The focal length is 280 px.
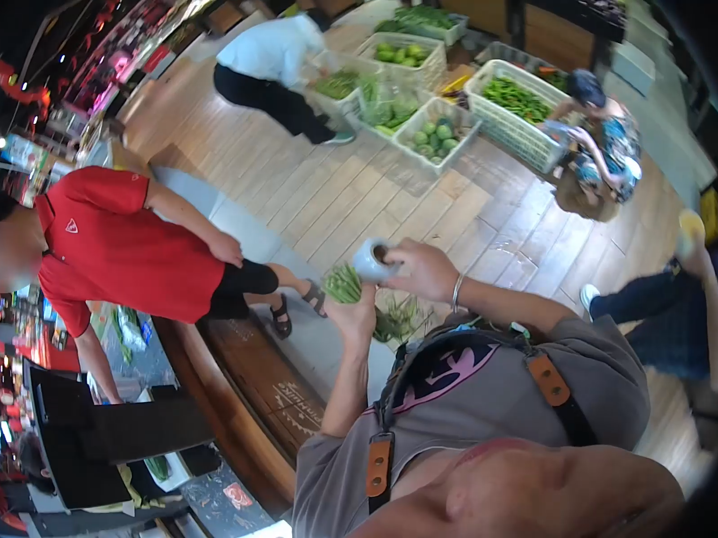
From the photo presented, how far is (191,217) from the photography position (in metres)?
0.66

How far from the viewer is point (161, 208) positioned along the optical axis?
1.868 ft

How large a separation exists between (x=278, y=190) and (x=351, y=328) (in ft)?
6.04

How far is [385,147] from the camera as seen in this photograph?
174.6 centimetres

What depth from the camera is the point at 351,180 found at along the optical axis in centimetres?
176.1

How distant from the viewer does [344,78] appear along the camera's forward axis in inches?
69.67

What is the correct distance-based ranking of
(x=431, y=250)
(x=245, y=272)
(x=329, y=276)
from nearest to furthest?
(x=329, y=276) < (x=431, y=250) < (x=245, y=272)

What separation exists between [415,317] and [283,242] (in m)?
1.32

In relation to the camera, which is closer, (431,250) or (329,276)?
(329,276)

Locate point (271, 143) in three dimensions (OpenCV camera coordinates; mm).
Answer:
(-739, -1097, 2135)

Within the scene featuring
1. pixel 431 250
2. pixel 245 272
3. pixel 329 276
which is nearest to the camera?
pixel 329 276

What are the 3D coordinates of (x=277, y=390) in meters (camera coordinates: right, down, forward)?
(-0.384, 0.591, 1.202)

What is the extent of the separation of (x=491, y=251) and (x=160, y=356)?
5.605 ft

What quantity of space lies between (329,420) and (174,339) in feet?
3.55

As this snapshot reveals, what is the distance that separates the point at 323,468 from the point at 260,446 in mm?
721

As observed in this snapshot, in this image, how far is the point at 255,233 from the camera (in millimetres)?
1935

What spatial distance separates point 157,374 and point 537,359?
1.26 m

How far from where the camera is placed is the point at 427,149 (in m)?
1.56

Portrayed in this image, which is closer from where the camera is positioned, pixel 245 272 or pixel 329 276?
pixel 329 276

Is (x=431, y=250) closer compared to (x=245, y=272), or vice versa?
(x=431, y=250)

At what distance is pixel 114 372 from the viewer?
101.7 cm

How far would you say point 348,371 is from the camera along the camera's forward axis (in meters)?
0.38

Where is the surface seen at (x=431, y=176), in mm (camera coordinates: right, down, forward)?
(459, -575, 1630)
